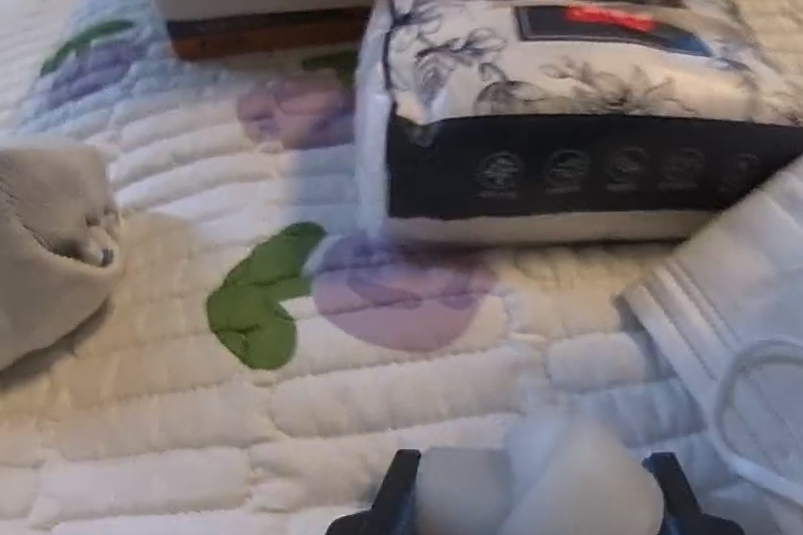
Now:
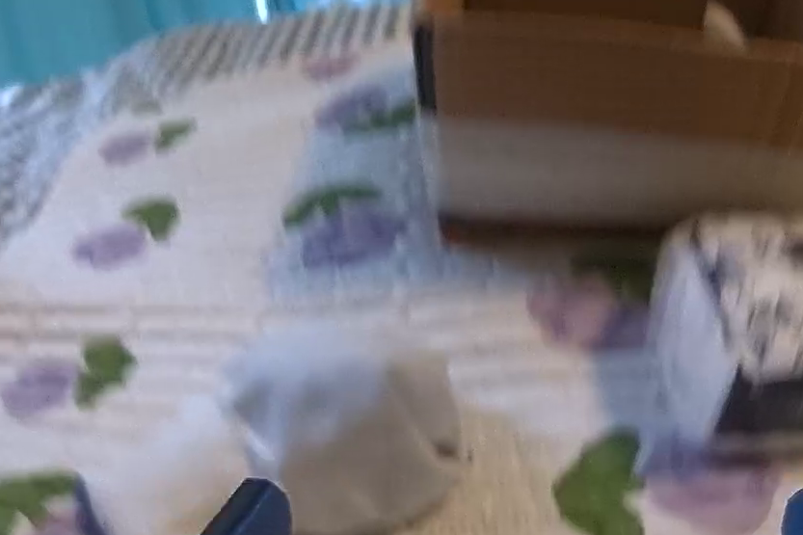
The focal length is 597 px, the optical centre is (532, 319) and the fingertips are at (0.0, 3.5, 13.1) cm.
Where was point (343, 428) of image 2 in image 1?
out of view
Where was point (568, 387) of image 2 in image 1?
[261, 188]
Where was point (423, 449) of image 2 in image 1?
[31, 243]
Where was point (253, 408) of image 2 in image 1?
out of view
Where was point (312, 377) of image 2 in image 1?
out of view
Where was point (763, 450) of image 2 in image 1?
[469, 241]
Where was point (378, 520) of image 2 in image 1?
[22, 340]
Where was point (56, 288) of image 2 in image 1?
out of view
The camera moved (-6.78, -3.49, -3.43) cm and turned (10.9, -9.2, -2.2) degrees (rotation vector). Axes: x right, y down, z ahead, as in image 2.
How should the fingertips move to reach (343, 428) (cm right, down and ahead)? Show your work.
Same point in image 1: out of view, so can't triangulate
Depth by eye ≈ 14.2 cm
Right of the camera ≈ -4.7 cm
Down from the camera ≈ 2.7 cm
From the fingertips = (right, down, depth) - fingertips = (-4.7, 2.7, 14.2) - (0.0, 3.5, 13.1) = (-4.7, -0.8, 1.1) cm
Between the fingers? maybe
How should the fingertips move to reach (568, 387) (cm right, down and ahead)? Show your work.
Same point in image 1: (261, 188)
Lens distortion: too large to triangulate
Depth by eye ≈ 21.5 cm
Right of the camera = (x - centre x) * depth / focal length = (568 - 532) * 21.5 / 597 = 1.3 cm
Down from the camera = (y - centre y) * depth / focal length = (387 - 319) * 21.5 / 597 = 2.4 cm
From the fingertips = (right, down, depth) - fingertips = (1.3, 2.4, 21.5) - (0.0, 3.5, 13.1) = (1.3, -1.1, 8.4) cm
Between the fingers? no
